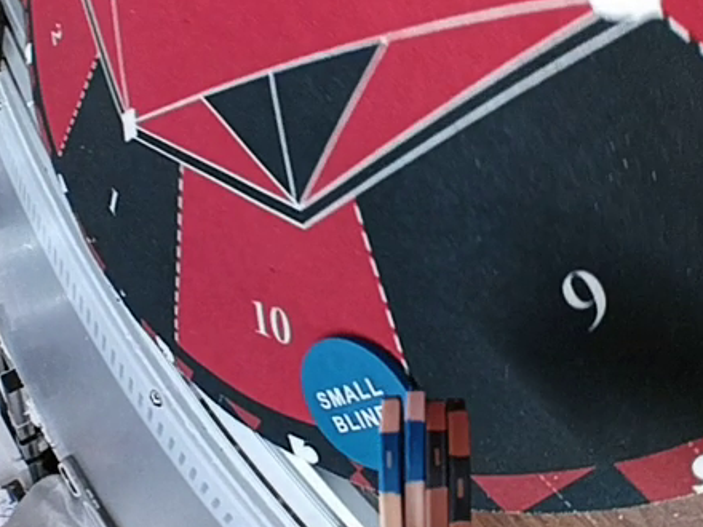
Relative to the camera, the spot at (90, 331) sits at a depth of 33 cm.
The camera depth at the spot at (63, 419) is 51 cm.
The straight-line distance between the spot at (649, 82) and the spot at (117, 210) is 24 cm.
The camera depth at the spot at (649, 82) is 9 cm.
When the spot at (117, 210) and the spot at (250, 29) are compared by distance to the camera, the closer is the spot at (250, 29).
Judging by eye, the spot at (681, 476) is 11 cm from the camera.
The range from the camera to the spot at (341, 428) is 18 cm.
